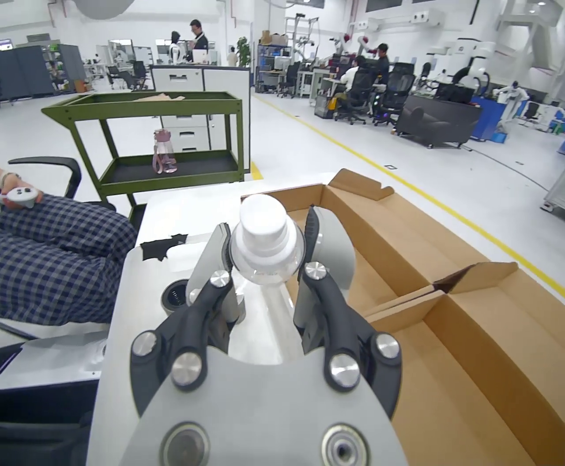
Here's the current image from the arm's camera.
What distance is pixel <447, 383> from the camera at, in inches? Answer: 10.1 in
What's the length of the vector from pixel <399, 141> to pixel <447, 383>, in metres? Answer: 3.869 m
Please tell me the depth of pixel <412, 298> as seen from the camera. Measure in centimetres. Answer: 28.1 cm
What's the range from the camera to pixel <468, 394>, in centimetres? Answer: 24.4 cm
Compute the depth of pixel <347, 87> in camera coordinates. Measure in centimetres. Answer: 390.8 cm
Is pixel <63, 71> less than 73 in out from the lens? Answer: no
